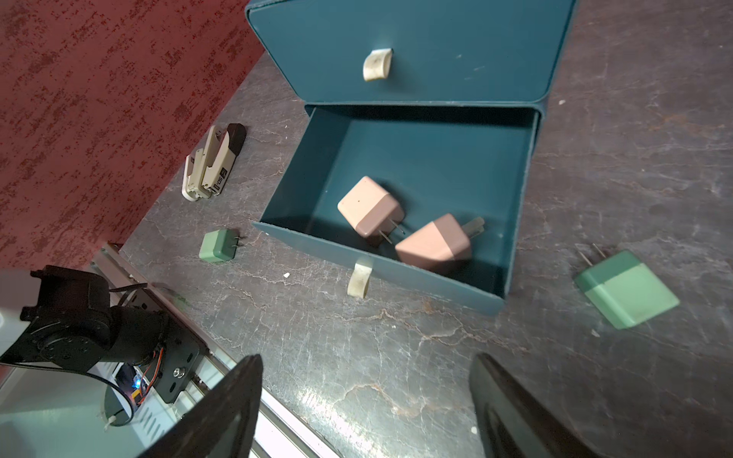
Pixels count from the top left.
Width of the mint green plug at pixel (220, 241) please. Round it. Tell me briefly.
My estimate is 2 in.

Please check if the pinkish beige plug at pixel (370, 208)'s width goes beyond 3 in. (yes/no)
no

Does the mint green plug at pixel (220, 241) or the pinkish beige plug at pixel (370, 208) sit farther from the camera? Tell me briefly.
The mint green plug is the farther one.

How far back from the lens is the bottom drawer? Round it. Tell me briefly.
It's about 9 in away.

